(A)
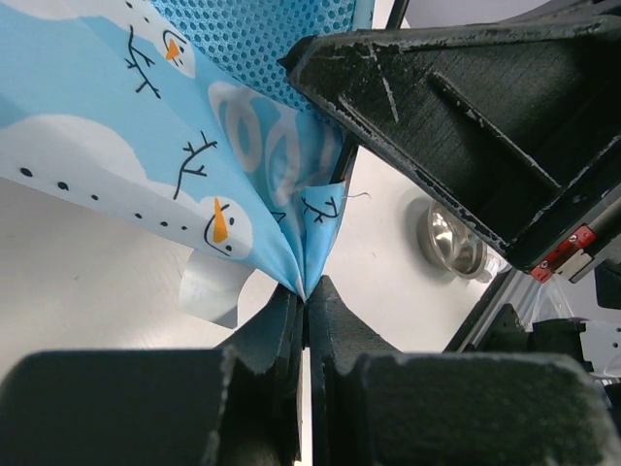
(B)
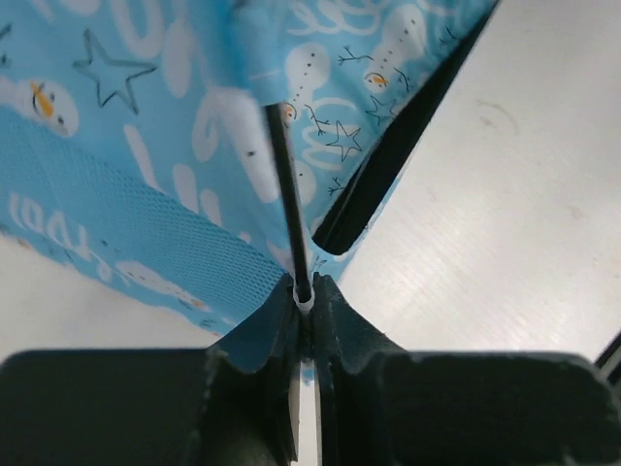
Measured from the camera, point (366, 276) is 12 inches away.
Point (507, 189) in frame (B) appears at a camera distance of 13 inches.
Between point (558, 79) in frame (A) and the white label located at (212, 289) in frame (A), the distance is 5 inches.
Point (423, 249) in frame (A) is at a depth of 21 inches.
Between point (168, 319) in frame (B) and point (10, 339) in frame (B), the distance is 4 inches.
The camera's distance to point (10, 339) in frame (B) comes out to 11 inches.
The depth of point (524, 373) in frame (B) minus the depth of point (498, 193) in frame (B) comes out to -12 inches.
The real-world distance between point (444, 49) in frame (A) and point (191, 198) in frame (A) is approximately 3 inches.
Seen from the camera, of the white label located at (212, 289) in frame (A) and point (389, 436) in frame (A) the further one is the white label located at (212, 289) in frame (A).
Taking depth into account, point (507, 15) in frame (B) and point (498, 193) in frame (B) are 6 inches apart.
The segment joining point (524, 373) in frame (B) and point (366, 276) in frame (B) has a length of 11 inches.
